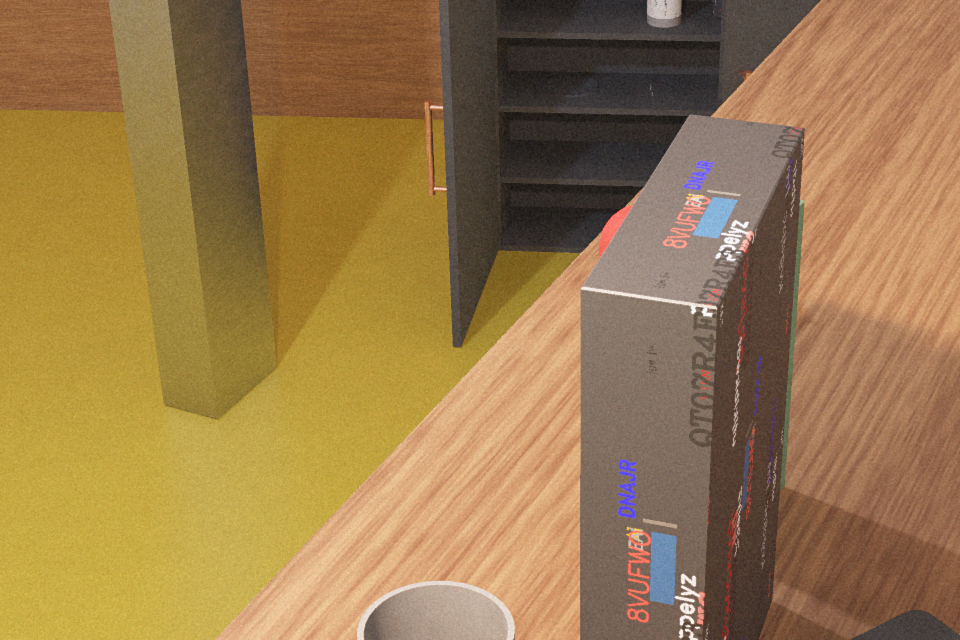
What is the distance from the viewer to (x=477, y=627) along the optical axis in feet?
2.905

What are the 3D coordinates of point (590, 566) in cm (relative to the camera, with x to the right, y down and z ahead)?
(5.0, 11.1, 81.3)

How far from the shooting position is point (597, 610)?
0.824m

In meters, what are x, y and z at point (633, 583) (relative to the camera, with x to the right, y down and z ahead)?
(0.069, 0.118, 0.809)

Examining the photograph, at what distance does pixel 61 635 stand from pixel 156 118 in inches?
28.60

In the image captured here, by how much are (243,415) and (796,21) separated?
1064 mm

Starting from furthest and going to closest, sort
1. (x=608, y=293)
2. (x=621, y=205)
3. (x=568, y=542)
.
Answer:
(x=621, y=205), (x=568, y=542), (x=608, y=293)

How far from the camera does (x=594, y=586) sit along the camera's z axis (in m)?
0.818

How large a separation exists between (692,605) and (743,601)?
118 millimetres

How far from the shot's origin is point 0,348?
2987mm

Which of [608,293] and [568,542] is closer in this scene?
[608,293]

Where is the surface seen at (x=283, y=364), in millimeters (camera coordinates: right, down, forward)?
(-317, 72, 2919)

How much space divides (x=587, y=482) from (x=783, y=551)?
305 mm

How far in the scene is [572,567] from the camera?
105.0cm

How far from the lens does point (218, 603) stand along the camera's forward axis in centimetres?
239.7

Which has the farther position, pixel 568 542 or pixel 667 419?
pixel 568 542

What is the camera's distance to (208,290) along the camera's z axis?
105.44 inches

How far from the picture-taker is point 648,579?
80.5 cm

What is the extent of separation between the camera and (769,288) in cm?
84.4

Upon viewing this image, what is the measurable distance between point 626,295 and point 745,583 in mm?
237

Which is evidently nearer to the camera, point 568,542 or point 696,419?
point 696,419

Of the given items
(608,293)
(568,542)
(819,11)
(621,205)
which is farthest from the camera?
(621,205)

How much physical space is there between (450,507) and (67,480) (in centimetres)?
166.0
